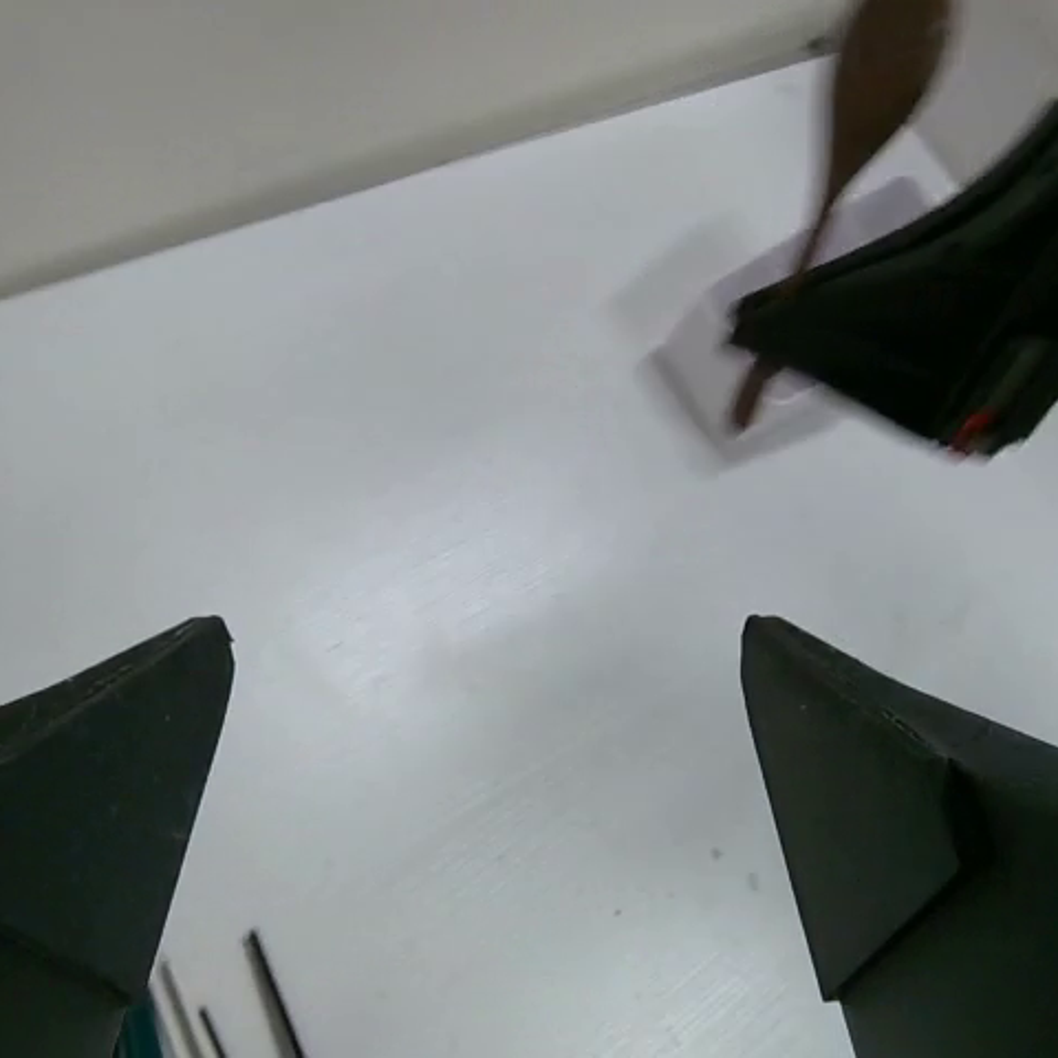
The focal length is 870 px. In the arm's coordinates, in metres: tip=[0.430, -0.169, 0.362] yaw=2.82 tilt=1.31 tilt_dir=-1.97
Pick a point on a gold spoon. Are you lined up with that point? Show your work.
Gold spoon: at (895, 38)
Where the gripper would land if lowered vertically: (325, 823)
Offset right in the image ≈ 0.125 m
Offset up in the image ≈ 0.192 m
Image right, in the arm's axes = (cos(yaw), sin(yaw)) = (cos(2.82), sin(2.82)) = (-0.949, 0.316)
Image up, in the arm's axes = (-sin(yaw), cos(yaw)) = (-0.316, -0.949)
Move = offset right × image right + offset up × image up = 0.125 × (-0.949, 0.316) + 0.192 × (-0.316, -0.949) = (-0.179, -0.143) m
New position = tip + move = (0.430, -0.169) + (-0.179, -0.143) = (0.251, -0.312) m
Length of the move = √((-0.179)² + (-0.143)²) = 0.229 m
Lined up (within 0.02 m)? 0.229 ≥ 0.02, so no
